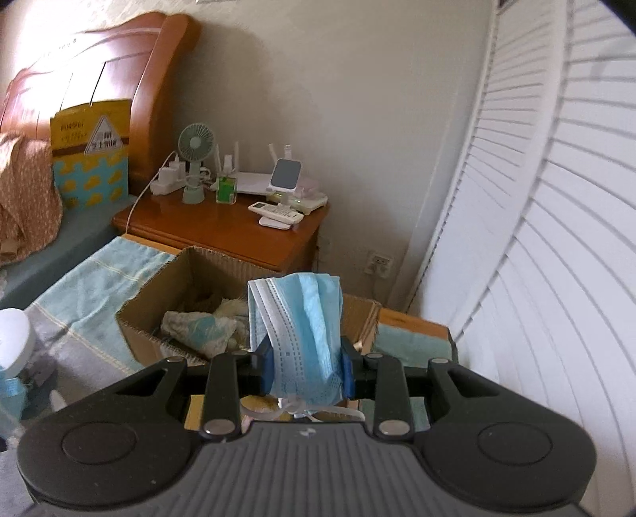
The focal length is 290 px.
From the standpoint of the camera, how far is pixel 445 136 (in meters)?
0.692

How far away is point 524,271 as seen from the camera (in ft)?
0.813

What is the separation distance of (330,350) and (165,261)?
1.238 ft

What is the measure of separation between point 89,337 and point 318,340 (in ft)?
1.007

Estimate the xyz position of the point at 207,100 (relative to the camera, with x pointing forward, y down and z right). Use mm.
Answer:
(807, -559, -327)

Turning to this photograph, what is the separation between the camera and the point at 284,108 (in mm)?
779

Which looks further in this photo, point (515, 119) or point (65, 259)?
point (65, 259)

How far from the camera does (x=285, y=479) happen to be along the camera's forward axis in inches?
1.64

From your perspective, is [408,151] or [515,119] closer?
[515,119]

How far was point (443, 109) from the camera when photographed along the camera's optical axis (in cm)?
66.2

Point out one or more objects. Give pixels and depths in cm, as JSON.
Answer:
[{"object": "masks", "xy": [302, 334], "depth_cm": 12.5}, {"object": "cardboard box", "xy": [159, 294], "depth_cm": 28.6}]

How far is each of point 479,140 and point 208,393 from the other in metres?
0.740

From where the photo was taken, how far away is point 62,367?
0.756 ft

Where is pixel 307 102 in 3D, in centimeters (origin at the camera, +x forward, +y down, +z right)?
(75.4, -48.9, -0.1)

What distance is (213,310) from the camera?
32.4 centimetres

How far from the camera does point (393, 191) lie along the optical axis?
82.5cm

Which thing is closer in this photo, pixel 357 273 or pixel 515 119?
pixel 515 119

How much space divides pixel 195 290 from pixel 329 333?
272 mm
